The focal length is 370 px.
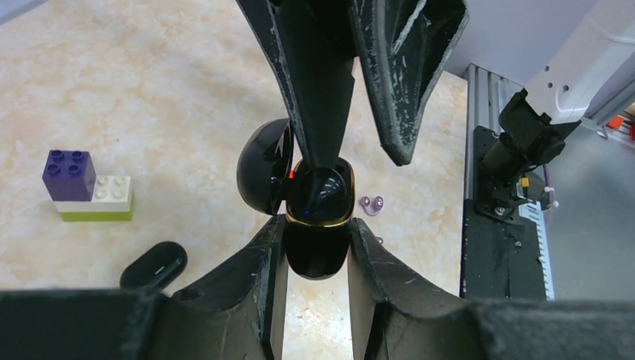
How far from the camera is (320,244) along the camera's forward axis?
0.121 metres

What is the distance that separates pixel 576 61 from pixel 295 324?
42.8cm

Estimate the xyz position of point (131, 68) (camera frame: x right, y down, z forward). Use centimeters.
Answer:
(-26.8, -15.9, 52.5)

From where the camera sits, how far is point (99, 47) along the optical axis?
1.754 ft

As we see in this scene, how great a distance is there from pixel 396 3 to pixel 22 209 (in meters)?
0.418

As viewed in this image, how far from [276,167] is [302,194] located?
13mm

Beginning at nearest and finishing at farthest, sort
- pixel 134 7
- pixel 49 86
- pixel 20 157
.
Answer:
pixel 20 157 < pixel 49 86 < pixel 134 7

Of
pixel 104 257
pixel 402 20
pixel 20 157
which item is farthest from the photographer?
pixel 20 157

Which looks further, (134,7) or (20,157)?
(134,7)

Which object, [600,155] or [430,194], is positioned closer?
[430,194]

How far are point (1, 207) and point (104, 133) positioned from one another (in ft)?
0.431

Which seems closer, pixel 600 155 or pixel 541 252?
pixel 541 252

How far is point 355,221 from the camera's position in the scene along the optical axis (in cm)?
13.6

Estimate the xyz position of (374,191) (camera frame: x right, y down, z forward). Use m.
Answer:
(0.079, 0.017, 0.512)

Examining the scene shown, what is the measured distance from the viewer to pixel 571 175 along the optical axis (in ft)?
2.136

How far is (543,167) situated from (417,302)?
66.1 cm

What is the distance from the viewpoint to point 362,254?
0.336 ft

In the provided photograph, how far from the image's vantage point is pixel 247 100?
1.810ft

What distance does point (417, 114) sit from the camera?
0.427 ft

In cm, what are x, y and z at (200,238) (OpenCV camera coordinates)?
(-12.8, 6.4, 40.3)

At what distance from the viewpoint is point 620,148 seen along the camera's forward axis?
0.755 m

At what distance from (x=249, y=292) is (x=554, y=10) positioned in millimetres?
844

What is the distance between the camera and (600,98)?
2.518 ft
